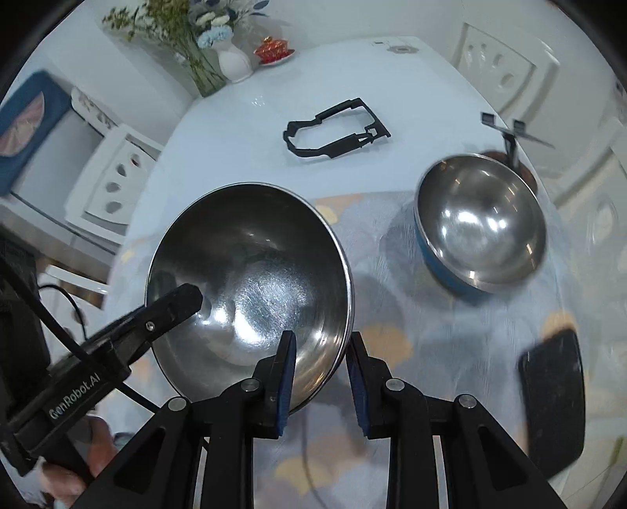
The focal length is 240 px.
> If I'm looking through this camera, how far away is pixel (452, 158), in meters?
0.157 m, roughly.
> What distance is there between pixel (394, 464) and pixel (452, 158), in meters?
About 0.204 m.
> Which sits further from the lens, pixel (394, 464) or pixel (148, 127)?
Pixel (148, 127) is the farther one.
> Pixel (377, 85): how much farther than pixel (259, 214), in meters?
0.211 m behind.
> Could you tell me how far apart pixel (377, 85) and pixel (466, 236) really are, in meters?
About 0.358 m apart.
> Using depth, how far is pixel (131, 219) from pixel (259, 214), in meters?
I get 0.513 m.
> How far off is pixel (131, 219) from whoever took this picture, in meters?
Looks like 0.430 m.
